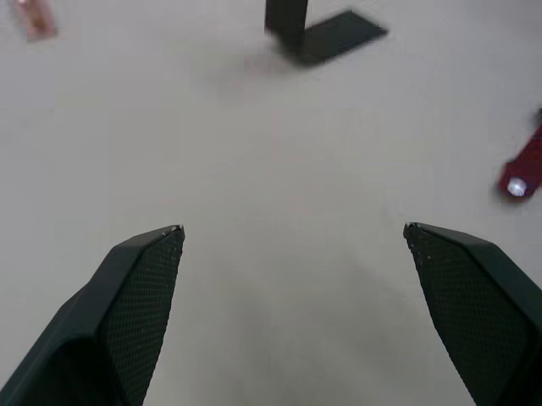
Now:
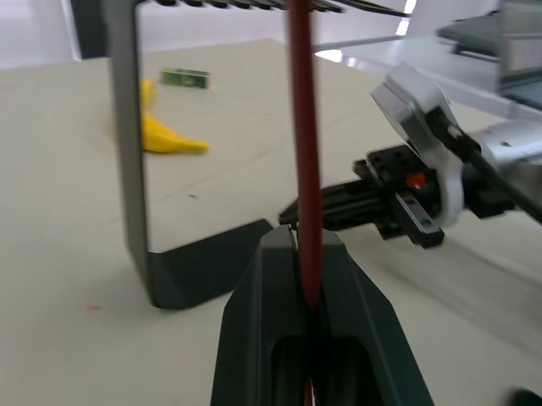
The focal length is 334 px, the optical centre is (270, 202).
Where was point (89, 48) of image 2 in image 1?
out of view
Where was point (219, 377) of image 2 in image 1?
on the gripper
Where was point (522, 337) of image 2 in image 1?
out of view
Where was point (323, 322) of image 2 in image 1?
on the gripper
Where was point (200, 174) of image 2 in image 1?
out of view
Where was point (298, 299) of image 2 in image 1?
on the gripper
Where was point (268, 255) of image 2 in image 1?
on the gripper
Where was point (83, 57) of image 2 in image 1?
out of view
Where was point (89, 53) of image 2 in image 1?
out of view
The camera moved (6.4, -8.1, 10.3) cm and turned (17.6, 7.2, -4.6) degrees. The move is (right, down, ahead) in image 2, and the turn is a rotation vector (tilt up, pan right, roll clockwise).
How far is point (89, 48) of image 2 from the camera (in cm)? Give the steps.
Match in image 1: out of view, so can't triangulate
Depth ≈ 63.5 cm
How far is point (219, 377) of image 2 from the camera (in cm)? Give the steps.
Match in image 1: it moves with the camera, so can't triangulate
Depth ≈ 5.5 cm
